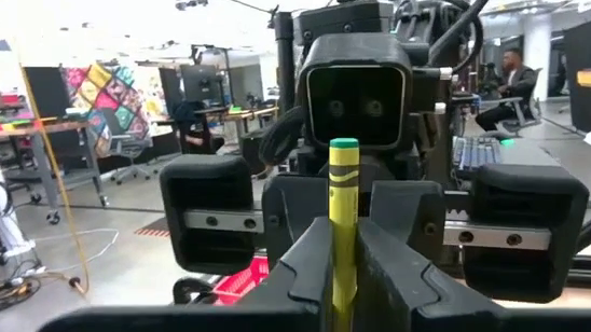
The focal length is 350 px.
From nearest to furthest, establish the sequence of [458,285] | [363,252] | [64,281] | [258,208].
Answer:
[458,285], [363,252], [258,208], [64,281]

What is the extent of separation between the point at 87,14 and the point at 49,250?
3.67 meters

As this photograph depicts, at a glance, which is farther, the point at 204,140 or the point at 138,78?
the point at 138,78

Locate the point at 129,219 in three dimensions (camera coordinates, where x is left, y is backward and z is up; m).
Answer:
(1.693, -3.652, -0.549)

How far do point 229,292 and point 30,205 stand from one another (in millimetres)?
4936

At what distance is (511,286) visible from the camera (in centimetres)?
15.5

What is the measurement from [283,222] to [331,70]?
0.07m

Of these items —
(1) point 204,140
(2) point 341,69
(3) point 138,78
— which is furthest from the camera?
(3) point 138,78

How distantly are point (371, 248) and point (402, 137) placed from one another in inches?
3.67

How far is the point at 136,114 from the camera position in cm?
540.6

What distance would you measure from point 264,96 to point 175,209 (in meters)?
5.44

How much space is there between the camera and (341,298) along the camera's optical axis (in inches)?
3.82

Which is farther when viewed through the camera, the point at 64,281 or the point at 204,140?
the point at 204,140

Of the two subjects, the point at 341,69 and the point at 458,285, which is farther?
the point at 341,69

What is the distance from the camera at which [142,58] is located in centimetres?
551.7

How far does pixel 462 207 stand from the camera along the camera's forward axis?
0.513 ft

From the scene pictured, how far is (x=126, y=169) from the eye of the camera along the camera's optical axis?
521.7cm

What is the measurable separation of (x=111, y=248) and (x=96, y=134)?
101.45 inches

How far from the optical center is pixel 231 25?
5.48 m

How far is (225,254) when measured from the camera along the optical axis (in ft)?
0.61

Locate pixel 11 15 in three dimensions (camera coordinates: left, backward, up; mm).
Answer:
(3623, -4667, 1921)

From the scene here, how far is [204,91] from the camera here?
4.31 meters

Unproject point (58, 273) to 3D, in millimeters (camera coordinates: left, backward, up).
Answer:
(1735, -2620, -790)
